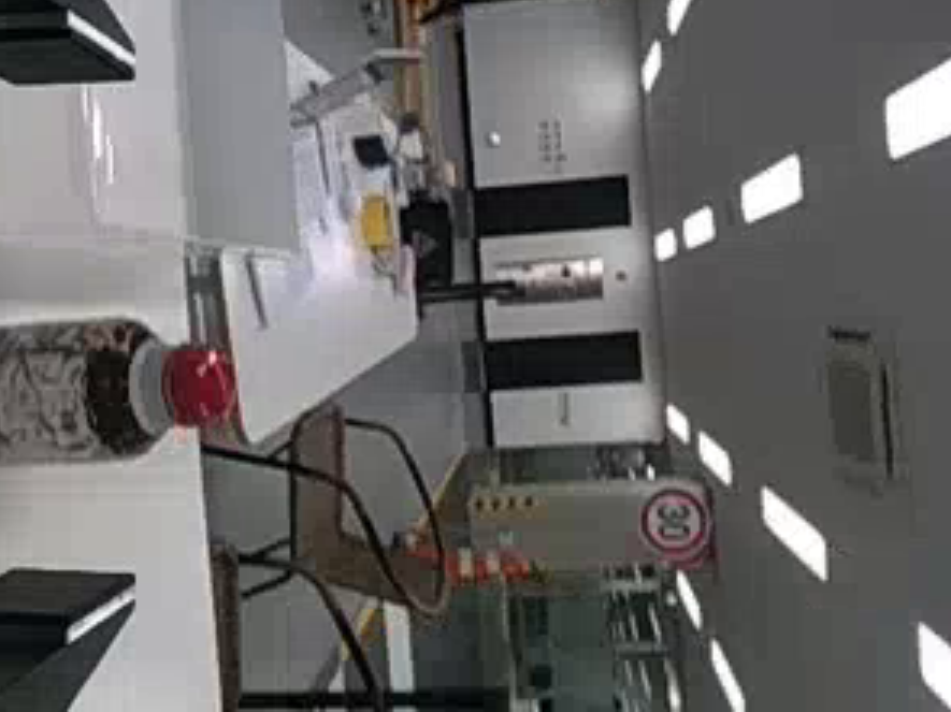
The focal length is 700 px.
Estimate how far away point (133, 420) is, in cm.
30.3
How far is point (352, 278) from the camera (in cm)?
141.8
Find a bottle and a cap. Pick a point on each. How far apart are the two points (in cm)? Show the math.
Bottle: at (56, 391), depth ≈ 29.4 cm
Cap: at (198, 372), depth ≈ 31.1 cm
Gap across the image ≈ 5.5 cm
Depth gap = 31.1 - 29.4 = 1.7 cm
Straight-line distance = sqrt(gap across the image^2 + depth gap^2) = sqrt(5.5^2 + 1.7^2) = 5.8 cm
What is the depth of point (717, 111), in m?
6.070
